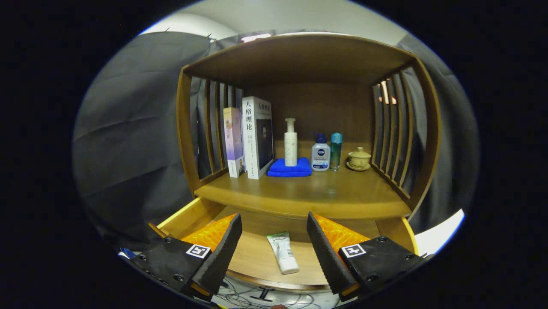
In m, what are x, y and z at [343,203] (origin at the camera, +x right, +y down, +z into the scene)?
(0.136, 0.101, 0.253)

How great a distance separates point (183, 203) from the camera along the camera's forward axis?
728mm

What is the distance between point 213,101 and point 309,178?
0.407 metres

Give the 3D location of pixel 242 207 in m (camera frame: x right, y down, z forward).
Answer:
(-0.075, 0.114, 0.271)

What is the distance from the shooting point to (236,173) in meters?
0.413

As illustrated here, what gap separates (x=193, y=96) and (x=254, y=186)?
0.859 metres

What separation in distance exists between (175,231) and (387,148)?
24.52 inches

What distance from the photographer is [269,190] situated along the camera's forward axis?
33.3 cm

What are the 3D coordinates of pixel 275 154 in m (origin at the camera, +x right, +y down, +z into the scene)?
(-0.010, -0.028, 0.572)

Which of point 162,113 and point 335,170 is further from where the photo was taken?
point 162,113

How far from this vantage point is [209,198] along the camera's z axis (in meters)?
0.301

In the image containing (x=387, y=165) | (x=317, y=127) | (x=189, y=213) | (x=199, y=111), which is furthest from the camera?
(x=199, y=111)

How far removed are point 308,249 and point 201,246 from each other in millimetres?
270

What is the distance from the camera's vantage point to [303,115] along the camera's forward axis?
1.650 feet

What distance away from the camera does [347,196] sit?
27.4 cm

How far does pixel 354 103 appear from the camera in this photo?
43.1 cm

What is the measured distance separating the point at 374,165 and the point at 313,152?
9.44 inches

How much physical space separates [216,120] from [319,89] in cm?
39.2

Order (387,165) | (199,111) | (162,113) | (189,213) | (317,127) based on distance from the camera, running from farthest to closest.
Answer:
1. (199,111)
2. (162,113)
3. (317,127)
4. (387,165)
5. (189,213)

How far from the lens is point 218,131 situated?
0.406 m

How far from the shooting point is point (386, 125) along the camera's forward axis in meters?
0.327

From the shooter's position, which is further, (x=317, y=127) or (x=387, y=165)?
(x=317, y=127)

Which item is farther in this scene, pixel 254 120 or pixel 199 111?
pixel 199 111
